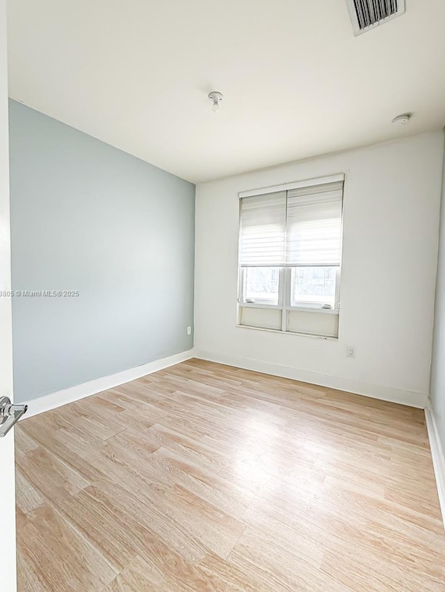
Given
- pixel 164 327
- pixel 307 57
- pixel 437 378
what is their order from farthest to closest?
pixel 164 327, pixel 437 378, pixel 307 57

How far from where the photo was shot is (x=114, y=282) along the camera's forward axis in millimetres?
3014

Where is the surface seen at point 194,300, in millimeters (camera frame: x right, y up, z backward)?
(-439, -74, -4156)

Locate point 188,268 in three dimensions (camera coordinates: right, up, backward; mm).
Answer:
(-518, 413, -4004)

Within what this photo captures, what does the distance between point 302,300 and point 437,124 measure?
2087 millimetres

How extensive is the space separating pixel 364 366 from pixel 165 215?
9.98ft

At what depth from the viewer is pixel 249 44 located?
1557mm

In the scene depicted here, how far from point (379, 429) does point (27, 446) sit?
272cm

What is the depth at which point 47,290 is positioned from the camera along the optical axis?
96.3 inches

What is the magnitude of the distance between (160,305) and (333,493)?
274 centimetres

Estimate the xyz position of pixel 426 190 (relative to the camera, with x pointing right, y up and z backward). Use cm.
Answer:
(196, 101, -250)

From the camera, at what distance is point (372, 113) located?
2182 mm

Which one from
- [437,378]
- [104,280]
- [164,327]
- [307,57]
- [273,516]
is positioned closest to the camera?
[273,516]

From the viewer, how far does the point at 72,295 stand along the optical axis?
2.63 meters

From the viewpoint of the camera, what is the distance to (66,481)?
5.27 ft

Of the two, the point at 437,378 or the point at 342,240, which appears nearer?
the point at 437,378

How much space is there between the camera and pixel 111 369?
300cm

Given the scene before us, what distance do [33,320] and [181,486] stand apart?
1.87 meters

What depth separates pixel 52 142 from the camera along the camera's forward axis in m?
2.41

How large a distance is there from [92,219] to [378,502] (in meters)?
3.22

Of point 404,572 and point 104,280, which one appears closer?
point 404,572

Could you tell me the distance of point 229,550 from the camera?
121 centimetres
